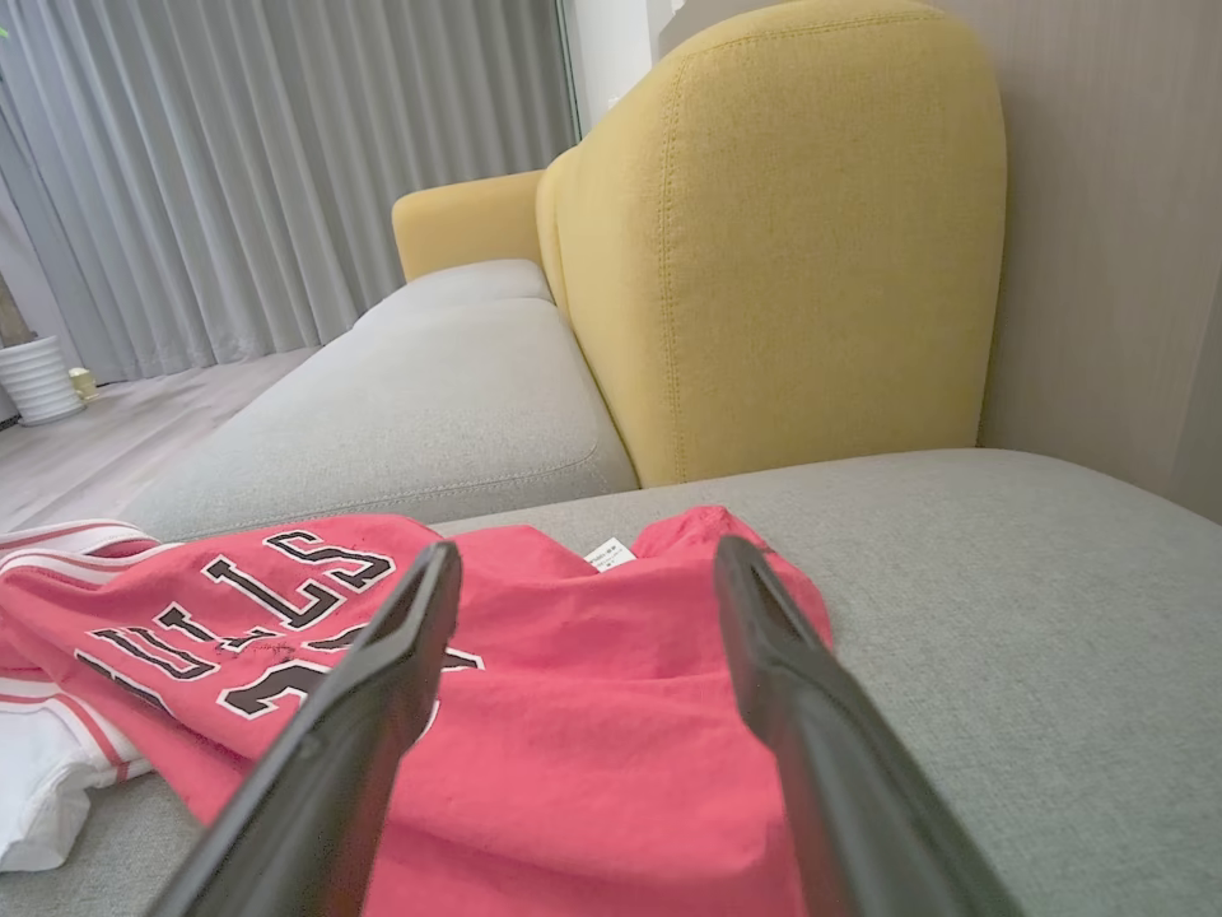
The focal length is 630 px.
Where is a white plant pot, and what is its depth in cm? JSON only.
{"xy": [26, 364], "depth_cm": 281.1}
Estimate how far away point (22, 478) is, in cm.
212.0
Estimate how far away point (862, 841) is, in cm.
6.2
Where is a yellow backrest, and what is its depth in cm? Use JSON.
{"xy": [773, 199], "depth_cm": 46.3}
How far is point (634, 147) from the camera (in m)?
0.509
